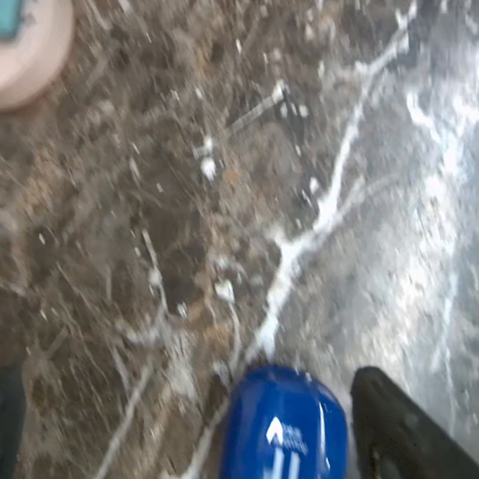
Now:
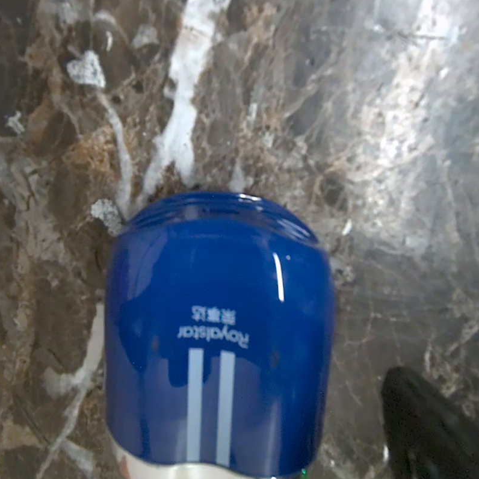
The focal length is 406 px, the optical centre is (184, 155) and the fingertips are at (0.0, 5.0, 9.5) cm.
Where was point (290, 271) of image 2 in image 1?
[328, 416]
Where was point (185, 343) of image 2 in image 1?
[274, 447]
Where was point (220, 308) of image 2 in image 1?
[294, 428]
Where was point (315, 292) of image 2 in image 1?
[340, 431]
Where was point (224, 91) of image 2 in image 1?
[293, 314]
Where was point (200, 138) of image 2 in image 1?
[278, 336]
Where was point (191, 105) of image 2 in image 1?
[276, 318]
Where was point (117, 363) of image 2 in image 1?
[234, 456]
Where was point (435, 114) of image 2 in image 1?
[397, 343]
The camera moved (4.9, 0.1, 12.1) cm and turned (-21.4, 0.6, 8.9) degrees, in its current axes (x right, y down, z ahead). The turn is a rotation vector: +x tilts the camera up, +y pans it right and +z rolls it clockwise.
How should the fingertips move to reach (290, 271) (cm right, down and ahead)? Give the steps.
Same point in image 1: (328, 416)
Lens distortion: small, but non-square pixels can throw off triangulation
Depth by eye ≈ 8.7 cm
Right of the camera ≈ 2.3 cm
Down from the camera ≈ 2.3 cm
Offset = (right, down, depth) - fingertips = (2.3, 2.3, 8.7) - (0.0, 5.0, 9.5) = (2.3, -2.7, -0.8) cm
Between the fingers? no
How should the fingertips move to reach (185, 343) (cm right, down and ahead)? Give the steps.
Same point in image 1: (274, 447)
Lens distortion: small, but non-square pixels can throw off triangulation
Depth by eye ≈ 8.8 cm
Right of the camera ≈ 0.0 cm
Down from the camera ≈ 3.8 cm
Offset = (right, down, depth) - fingertips = (0.0, 3.8, 8.8) - (0.0, 5.0, 9.5) = (0.0, -1.2, -0.7) cm
Between the fingers? maybe
